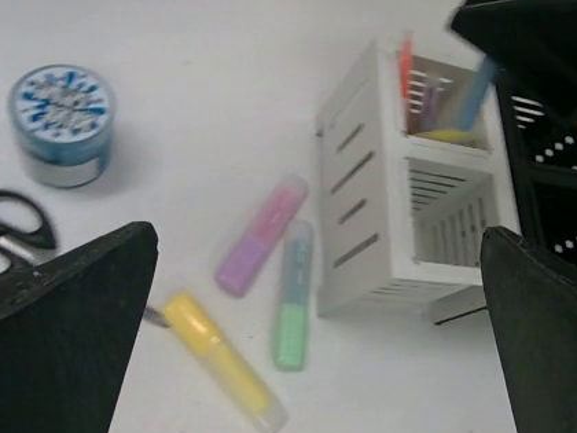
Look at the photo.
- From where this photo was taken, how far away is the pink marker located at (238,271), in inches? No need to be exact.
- about 16 in
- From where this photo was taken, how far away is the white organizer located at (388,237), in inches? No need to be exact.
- about 13 in
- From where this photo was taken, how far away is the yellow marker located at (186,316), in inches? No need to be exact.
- about 15 in
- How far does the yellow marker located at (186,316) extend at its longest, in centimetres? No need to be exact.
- about 12 cm
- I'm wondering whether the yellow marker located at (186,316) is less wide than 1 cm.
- no
